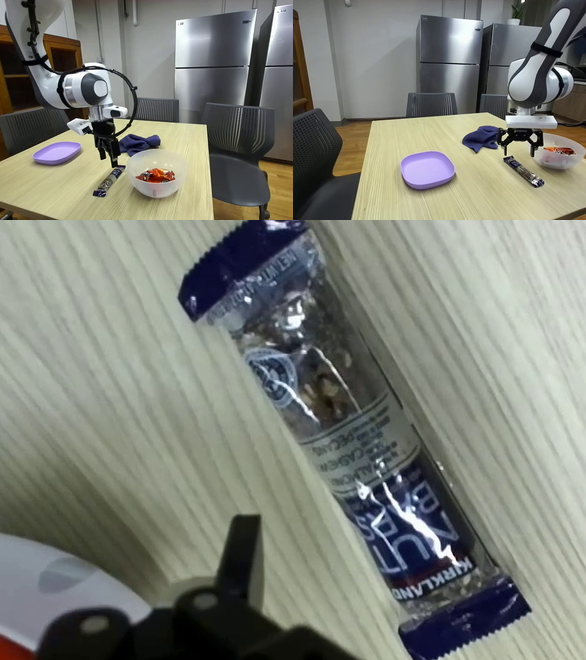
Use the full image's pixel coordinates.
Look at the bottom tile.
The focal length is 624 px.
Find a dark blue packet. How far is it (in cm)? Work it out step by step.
Position in the image: (350, 448)
Opposite edges: (228, 234), (464, 645)
Size in the image = √((464 - 228)² + (645 - 234)²) = 474 px
Actual size ≈ 16.1 cm
Distance = focal length × actual size / size in the image = 624 × 16.1 / 474 = 21.2 cm
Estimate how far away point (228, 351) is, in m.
0.212
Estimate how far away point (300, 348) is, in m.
0.191
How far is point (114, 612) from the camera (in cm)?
10.9
